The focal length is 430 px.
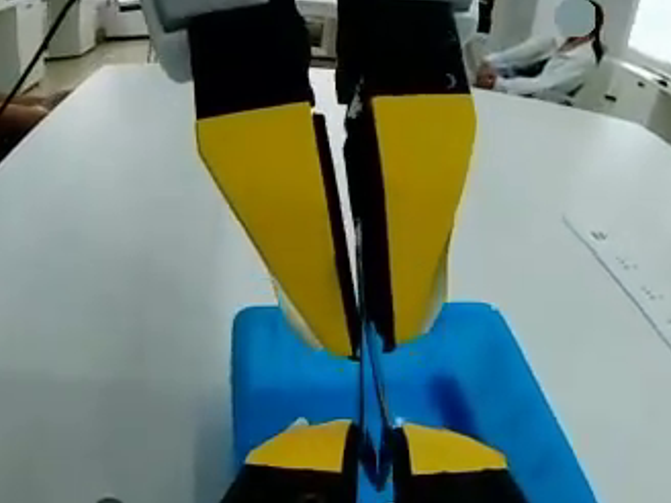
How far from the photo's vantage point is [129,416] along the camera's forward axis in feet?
0.587

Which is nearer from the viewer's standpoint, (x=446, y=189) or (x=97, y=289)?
(x=446, y=189)

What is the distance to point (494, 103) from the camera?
0.686 meters

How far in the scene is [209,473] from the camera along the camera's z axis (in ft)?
0.542

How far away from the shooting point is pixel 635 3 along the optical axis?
3077 millimetres

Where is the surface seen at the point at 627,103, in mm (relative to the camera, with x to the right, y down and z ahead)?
(2199, -1122, 2601)

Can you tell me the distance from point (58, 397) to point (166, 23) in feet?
0.627

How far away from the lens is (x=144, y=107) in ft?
1.565

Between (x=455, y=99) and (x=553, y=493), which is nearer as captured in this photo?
(x=455, y=99)

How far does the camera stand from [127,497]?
14.7 centimetres

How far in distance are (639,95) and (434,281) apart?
11.106 feet

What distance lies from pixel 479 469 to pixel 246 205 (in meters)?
0.071

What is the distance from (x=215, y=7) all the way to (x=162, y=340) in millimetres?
190

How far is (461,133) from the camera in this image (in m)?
0.075

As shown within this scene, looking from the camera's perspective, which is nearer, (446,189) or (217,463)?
(446,189)

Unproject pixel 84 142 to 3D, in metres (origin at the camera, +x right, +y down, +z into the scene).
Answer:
(-0.265, -0.109, 0.388)

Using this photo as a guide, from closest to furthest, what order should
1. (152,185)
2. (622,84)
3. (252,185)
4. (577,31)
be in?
(252,185) → (152,185) → (577,31) → (622,84)

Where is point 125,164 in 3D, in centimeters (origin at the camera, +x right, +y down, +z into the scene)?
(-19.5, -7.7, 36.0)

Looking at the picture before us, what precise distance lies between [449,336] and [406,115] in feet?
0.485

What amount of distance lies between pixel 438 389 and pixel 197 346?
12.8 cm

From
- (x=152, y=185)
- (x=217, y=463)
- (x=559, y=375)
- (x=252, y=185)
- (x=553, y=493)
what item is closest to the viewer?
(x=252, y=185)

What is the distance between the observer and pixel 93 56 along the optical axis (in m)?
3.420

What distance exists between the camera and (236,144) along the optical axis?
0.070 metres
